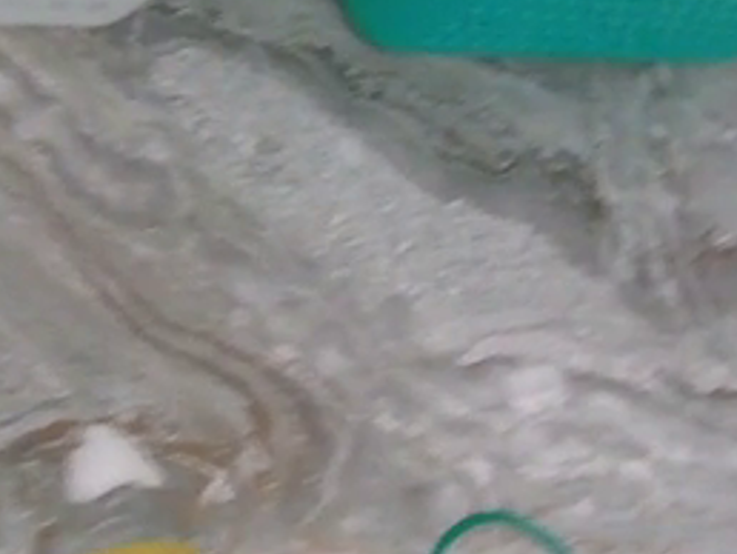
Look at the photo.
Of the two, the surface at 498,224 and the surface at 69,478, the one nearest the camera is the surface at 69,478.
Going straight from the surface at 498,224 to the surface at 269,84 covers 8.6 cm.
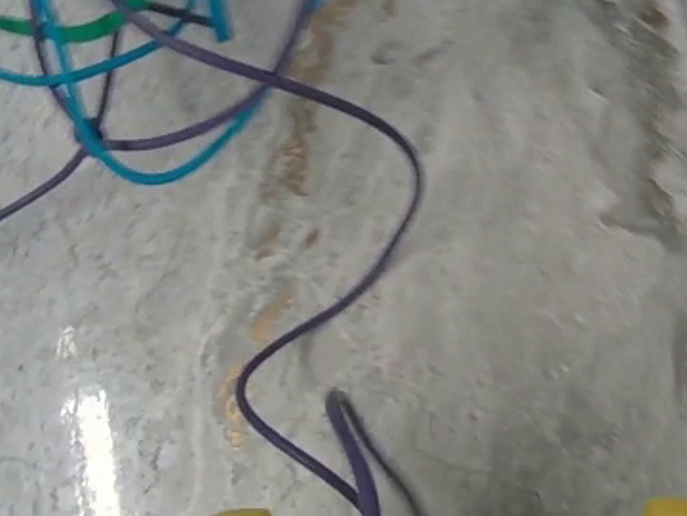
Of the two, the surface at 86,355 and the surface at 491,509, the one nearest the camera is the surface at 491,509.
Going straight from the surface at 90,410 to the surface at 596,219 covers 11.2 cm.
